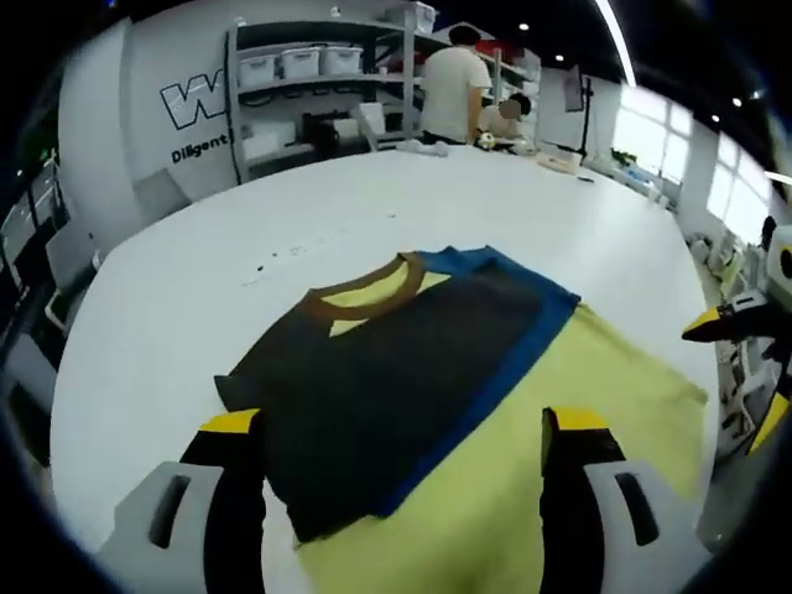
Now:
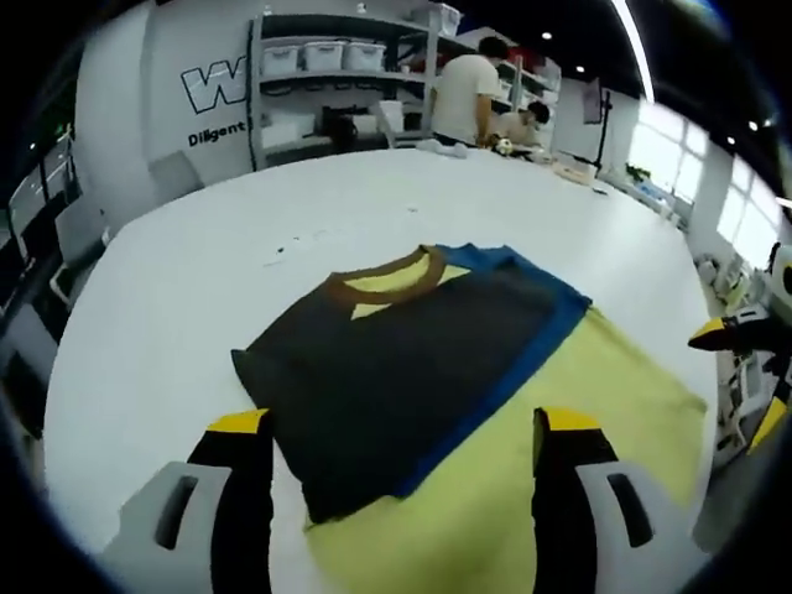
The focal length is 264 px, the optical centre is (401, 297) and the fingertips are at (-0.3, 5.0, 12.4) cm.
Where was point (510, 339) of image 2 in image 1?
[495, 344]
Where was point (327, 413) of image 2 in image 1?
[308, 434]
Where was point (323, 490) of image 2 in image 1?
[308, 510]
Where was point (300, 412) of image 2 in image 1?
[284, 432]
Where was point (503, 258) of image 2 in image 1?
[484, 260]
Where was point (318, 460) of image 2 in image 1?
[303, 480]
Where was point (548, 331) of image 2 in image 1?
[535, 332]
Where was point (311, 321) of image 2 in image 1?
[291, 339]
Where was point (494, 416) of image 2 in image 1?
[481, 425]
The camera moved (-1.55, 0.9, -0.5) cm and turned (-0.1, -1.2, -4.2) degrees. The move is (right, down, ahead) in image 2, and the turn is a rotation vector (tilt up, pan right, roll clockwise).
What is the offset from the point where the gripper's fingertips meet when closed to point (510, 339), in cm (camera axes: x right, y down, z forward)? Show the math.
Match in image 1: (495, 344)
Lens distortion: too large to triangulate
Depth ≈ 21.5 cm
Right of the camera ≈ 9.5 cm
Down from the camera ≈ 3.7 cm
From the fingertips = (right, down, depth) - fingertips = (9.5, 3.7, 21.5) - (-0.3, 5.0, 12.4) = (9.8, -1.3, 9.1) cm
Would the fingertips close on that exact spot? no
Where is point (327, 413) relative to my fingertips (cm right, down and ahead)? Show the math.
Match in image 1: (308, 434)
Lens distortion: too large to triangulate
Depth ≈ 15.6 cm
Right of the camera ≈ -4.9 cm
Down from the camera ≈ 7.6 cm
From the fingertips = (right, down, depth) - fingertips = (-4.9, 7.6, 15.6) - (-0.3, 5.0, 12.4) = (-4.6, 2.6, 3.2) cm
Would the fingertips close on that exact spot? no
